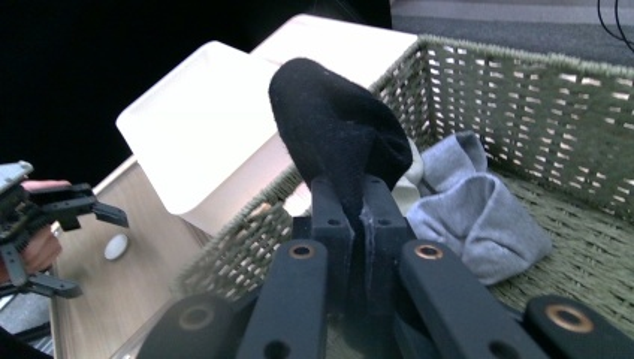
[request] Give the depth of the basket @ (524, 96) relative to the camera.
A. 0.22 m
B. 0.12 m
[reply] A.
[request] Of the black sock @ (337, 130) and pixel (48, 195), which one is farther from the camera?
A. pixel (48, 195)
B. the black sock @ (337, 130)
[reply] A.
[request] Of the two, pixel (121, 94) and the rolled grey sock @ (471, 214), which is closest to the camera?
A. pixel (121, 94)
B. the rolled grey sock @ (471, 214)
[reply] B.
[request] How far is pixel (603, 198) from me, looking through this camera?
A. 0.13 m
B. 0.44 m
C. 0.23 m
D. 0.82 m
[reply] C.
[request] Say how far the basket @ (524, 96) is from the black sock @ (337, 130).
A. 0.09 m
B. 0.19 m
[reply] B.
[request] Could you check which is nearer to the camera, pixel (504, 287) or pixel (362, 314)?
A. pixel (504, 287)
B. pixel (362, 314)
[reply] B.
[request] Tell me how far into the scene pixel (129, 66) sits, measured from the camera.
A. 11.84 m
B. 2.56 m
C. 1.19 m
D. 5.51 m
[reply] C.
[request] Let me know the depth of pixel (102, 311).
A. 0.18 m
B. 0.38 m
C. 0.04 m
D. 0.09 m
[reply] B.
